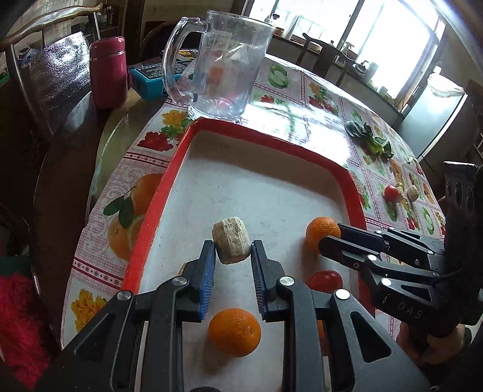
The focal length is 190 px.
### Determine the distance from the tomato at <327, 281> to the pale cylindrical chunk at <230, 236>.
roughly 9.0cm

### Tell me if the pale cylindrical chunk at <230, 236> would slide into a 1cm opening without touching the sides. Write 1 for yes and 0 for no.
0

